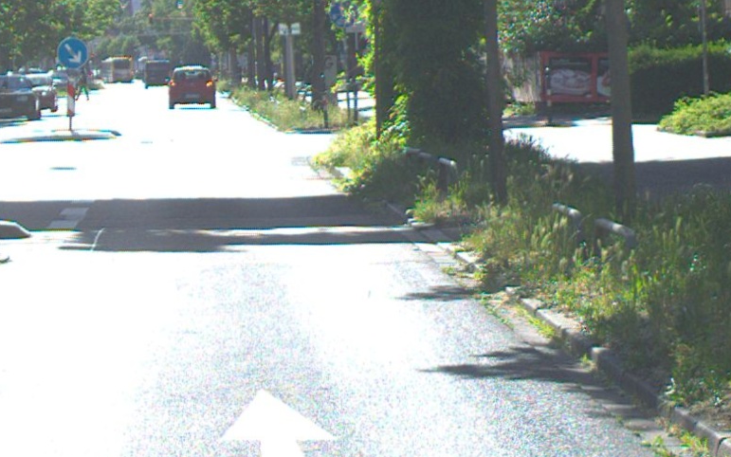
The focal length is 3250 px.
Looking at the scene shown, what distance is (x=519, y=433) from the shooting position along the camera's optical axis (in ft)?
43.2

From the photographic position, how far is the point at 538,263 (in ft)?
69.7

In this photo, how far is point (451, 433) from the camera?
43.6 ft

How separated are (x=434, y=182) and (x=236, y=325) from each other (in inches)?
594

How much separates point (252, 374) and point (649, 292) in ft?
8.61

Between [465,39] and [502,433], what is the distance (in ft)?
81.7

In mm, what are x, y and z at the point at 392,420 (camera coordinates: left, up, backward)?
(-112, -801, -13704)

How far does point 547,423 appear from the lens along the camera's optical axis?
44.7 feet

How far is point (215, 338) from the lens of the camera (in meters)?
17.7

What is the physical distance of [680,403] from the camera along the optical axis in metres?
13.7

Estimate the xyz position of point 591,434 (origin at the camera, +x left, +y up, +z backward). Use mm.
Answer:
(-909, -826, -13190)

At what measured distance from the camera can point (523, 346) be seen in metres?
17.1

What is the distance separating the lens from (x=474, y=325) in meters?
18.2

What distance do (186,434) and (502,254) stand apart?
10.2 m

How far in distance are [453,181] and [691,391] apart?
17457mm

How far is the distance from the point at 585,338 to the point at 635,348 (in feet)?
4.26

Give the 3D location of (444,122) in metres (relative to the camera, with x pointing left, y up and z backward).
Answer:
(-0.92, 1.24, -38.36)

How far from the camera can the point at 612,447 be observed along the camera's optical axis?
41.9 ft
